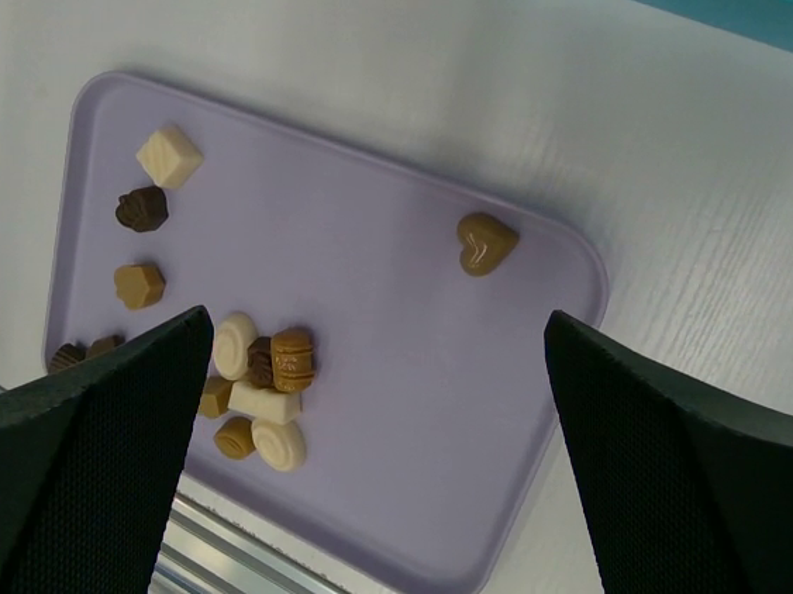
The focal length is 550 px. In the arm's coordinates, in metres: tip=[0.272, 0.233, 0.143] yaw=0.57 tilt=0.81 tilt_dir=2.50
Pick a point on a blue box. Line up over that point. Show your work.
Blue box: pixel (776, 10)
Spot straight below the gripper: (465, 264)
Offset right in the picture ≈ 0.108 m
Offset up in the picture ≈ 0.095 m
Picture right, in the arm's axes = (cos(yaw), sin(yaw)) = (cos(0.57), sin(0.57)) = (0.842, 0.540)
Picture up, in the arm's axes = (-sin(yaw), cos(yaw)) = (-0.540, 0.842)
Move = offset right × picture right + offset up × picture up = 0.108 × (0.842, 0.540) + 0.095 × (-0.540, 0.842) = (0.040, 0.138) m
Target = tip + move = (0.272, 0.233) + (0.040, 0.138) = (0.312, 0.371) m
Length of the move = √(0.040² + 0.138²) = 0.144 m
Already lined up (within 0.02 m)? 0.144 ≥ 0.02, so no
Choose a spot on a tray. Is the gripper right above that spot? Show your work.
Tray: pixel (295, 227)
Spot straight below the gripper: (465, 264)
Offset right in the picture ≈ -0.093 m
Offset up in the picture ≈ 0.013 m
Picture right, in the arm's axes = (cos(yaw), sin(yaw)) = (cos(0.57), sin(0.57)) = (0.842, 0.540)
Picture up, in the arm's axes = (-sin(yaw), cos(yaw)) = (-0.540, 0.842)
Move = offset right × picture right + offset up × picture up = -0.093 × (0.842, 0.540) + 0.013 × (-0.540, 0.842) = (-0.085, -0.039) m
Target = tip + move = (0.272, 0.233) + (-0.085, -0.039) = (0.187, 0.194) m
Length of the move = √((-0.085)² + (-0.039)²) = 0.094 m
Lined up (within 0.02 m)? 0.094 ≥ 0.02, so no
